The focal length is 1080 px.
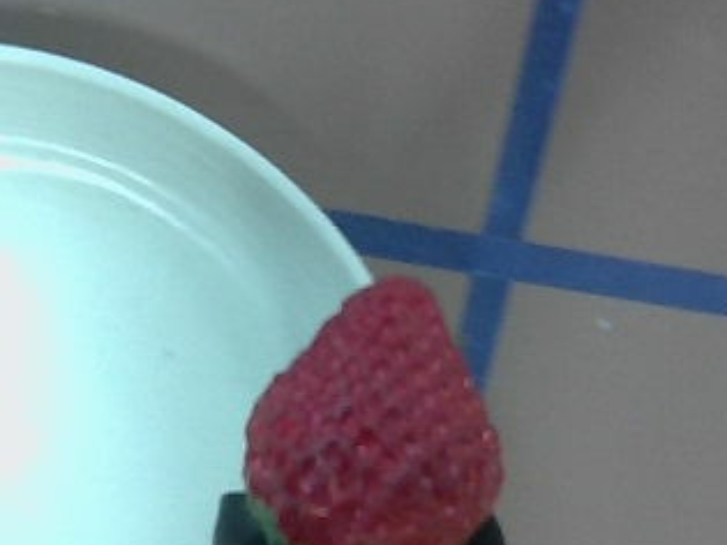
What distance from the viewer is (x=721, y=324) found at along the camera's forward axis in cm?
26.3

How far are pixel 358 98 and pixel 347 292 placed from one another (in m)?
0.043

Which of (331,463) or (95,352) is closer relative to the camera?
(331,463)

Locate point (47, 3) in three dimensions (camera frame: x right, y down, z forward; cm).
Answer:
(-6.6, -5.7, 22.4)

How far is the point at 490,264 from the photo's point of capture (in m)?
0.253

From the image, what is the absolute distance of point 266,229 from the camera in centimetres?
22.7

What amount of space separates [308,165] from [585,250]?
6.7cm

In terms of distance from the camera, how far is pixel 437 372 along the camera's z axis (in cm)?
13.9

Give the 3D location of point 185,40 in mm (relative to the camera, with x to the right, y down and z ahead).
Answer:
(-38, -49, 229)

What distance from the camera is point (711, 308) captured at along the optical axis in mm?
261

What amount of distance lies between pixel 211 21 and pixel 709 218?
0.121m

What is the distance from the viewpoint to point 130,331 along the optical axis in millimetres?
245

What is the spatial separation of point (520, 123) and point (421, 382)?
11.8 cm

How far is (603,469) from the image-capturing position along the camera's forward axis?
27.4 cm

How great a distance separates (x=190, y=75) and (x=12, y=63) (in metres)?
0.041

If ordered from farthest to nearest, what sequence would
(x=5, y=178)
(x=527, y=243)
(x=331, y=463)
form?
(x=527, y=243)
(x=5, y=178)
(x=331, y=463)

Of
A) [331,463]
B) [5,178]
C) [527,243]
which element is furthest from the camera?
[527,243]

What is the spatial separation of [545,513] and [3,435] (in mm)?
136

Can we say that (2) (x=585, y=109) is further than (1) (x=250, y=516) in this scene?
Yes

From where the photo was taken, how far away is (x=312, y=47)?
232 millimetres

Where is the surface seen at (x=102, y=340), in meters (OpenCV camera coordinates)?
(-0.060, 0.016, 0.246)

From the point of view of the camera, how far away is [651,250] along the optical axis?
255mm

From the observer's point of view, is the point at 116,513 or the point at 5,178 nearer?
the point at 5,178
